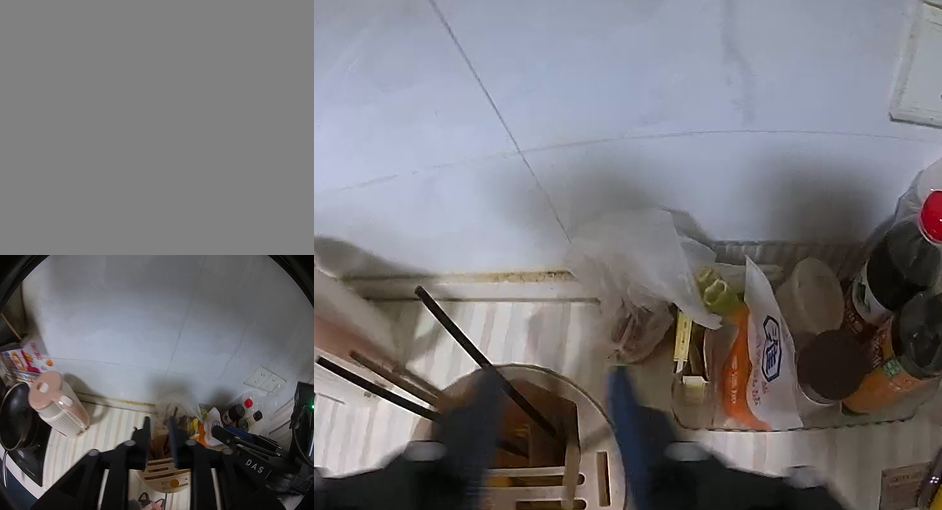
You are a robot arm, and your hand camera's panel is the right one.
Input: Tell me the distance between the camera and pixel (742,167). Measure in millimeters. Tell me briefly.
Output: The z-distance from the camera to pixel (742,167) is 274 millimeters.
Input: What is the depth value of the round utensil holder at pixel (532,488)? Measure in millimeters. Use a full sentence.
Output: In this image, the depth of the round utensil holder at pixel (532,488) is roughly 182 millimeters.
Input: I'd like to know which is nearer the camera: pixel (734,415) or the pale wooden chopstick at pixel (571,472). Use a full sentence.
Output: Between pixel (734,415) and the pale wooden chopstick at pixel (571,472), the one more in the foreground is the pale wooden chopstick at pixel (571,472).
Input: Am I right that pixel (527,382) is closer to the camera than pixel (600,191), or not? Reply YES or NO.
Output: YES.
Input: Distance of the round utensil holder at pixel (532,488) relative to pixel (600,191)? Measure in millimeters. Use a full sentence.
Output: Taking depth into account, pixel (600,191) and the round utensil holder at pixel (532,488) are 219 millimeters apart.
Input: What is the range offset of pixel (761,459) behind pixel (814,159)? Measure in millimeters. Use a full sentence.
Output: Taking pixel (814,159) as the reference, pixel (761,459) is farther away by 85 millimeters.
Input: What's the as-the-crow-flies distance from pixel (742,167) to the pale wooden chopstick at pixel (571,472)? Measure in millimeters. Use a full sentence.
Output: From pixel (742,167) to the pale wooden chopstick at pixel (571,472) it is 228 millimeters.
